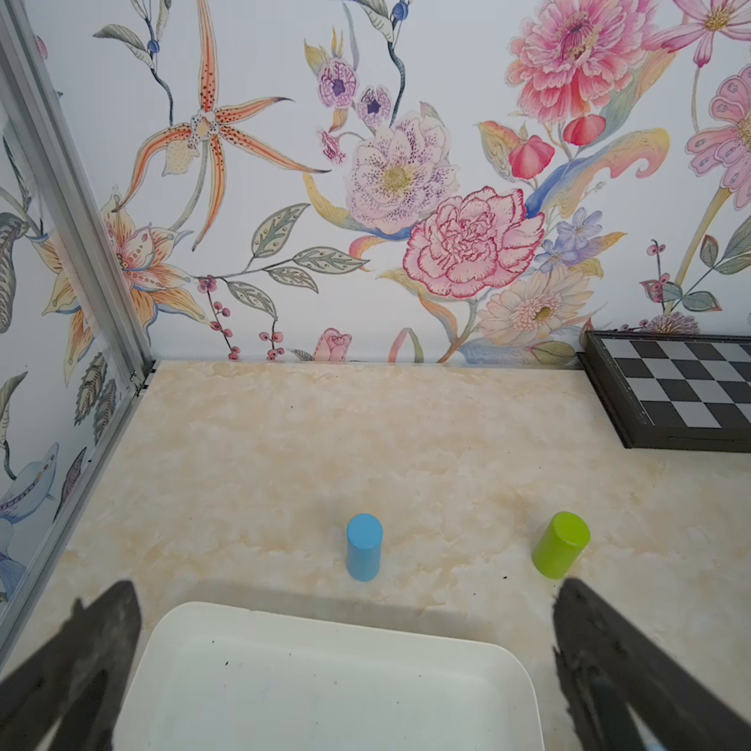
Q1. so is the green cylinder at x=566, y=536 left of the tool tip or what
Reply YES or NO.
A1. NO

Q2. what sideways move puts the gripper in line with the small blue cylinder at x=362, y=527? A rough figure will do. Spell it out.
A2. right ten millimetres

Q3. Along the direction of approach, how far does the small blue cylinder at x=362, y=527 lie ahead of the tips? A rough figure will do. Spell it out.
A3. one hundred ninety-one millimetres

